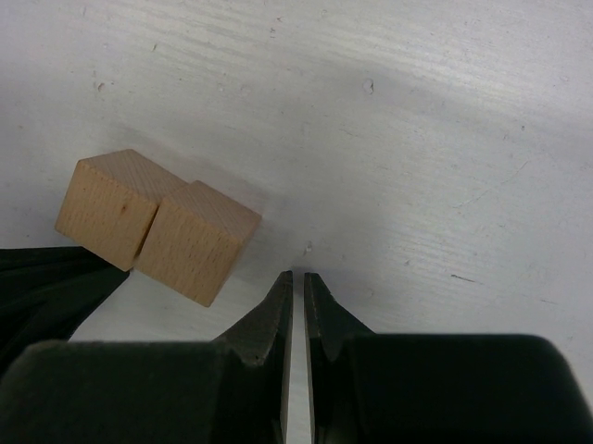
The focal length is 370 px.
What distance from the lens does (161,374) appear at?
3.3 centimetres

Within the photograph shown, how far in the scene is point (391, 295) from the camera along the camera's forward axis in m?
0.149

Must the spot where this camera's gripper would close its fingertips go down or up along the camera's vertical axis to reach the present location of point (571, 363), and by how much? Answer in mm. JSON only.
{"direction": "down", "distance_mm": 38}

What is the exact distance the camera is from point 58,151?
0.479 ft

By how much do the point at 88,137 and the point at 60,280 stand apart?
0.057 meters

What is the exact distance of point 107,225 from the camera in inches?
4.79

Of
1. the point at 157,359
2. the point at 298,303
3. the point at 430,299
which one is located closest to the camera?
the point at 157,359

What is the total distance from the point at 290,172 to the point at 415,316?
7.8 cm

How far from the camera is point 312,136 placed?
5.22 inches

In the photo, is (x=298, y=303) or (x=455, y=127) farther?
(x=455, y=127)

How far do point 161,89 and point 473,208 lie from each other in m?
0.123

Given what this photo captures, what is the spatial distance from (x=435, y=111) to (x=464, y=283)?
0.067 meters

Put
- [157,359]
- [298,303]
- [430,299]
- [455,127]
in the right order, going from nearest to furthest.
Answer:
[157,359] < [298,303] < [455,127] < [430,299]

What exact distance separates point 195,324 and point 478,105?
144 mm

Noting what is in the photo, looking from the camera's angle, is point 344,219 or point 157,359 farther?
point 344,219

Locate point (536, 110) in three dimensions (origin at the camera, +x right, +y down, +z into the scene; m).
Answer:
(0.078, -0.039, 0.121)

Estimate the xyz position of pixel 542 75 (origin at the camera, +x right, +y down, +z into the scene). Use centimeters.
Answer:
(7.8, -5.0, 11.7)

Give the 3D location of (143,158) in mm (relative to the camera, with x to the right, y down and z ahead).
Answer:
(-62, -27, 140)

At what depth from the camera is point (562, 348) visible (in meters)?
0.146

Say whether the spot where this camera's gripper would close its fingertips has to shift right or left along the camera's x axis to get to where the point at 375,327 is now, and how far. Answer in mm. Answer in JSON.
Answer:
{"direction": "right", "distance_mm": 32}

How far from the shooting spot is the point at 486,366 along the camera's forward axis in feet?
0.109

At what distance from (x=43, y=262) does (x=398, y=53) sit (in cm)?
14.6

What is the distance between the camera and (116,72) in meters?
0.133

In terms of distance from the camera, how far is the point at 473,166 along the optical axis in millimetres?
129

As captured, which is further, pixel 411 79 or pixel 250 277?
pixel 250 277

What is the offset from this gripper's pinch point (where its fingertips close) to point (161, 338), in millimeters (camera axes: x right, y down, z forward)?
(-65, 34, 20)

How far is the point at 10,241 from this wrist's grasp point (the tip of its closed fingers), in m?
0.133
